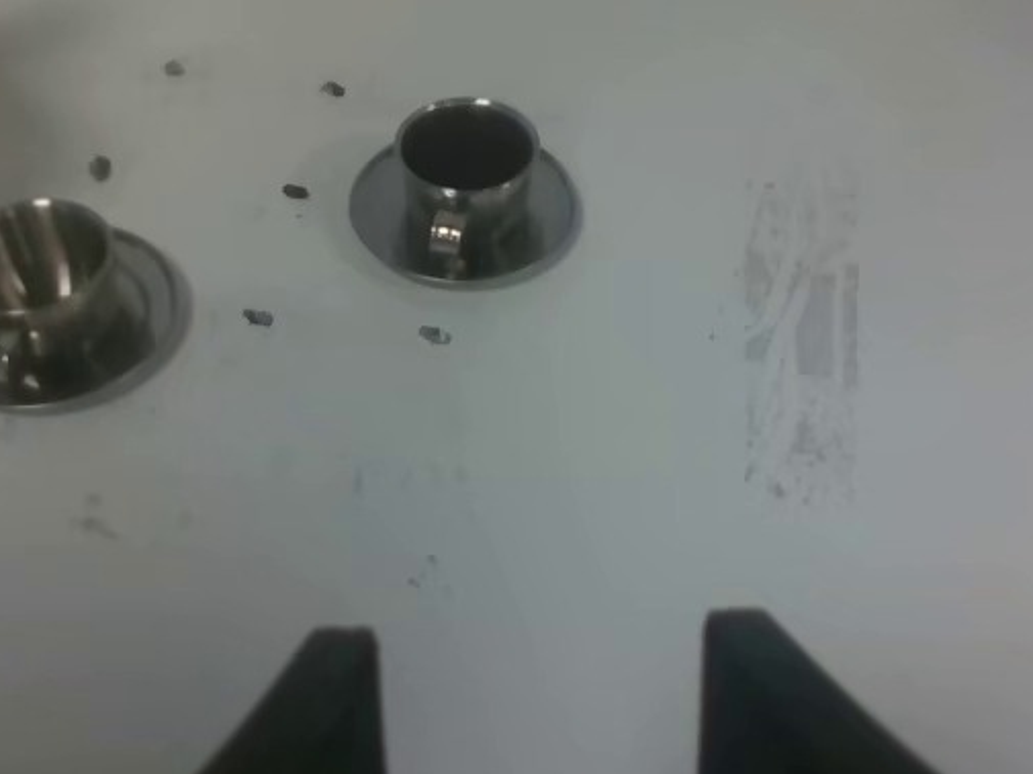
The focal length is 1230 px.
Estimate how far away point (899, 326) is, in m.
0.485
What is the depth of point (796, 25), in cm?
61.4
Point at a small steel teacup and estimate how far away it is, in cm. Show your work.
Location: (29, 267)
Opposite edges: (13, 206), (69, 375)
Span in pixels = sqrt((69 - 13)**2 + (375 - 206)**2) = 178 px
Real span ~ 6.8 cm
Distance = focal length * real span / span in pixels = 1230 * 6.8 / 178 = 47.0 cm
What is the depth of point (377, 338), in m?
0.479
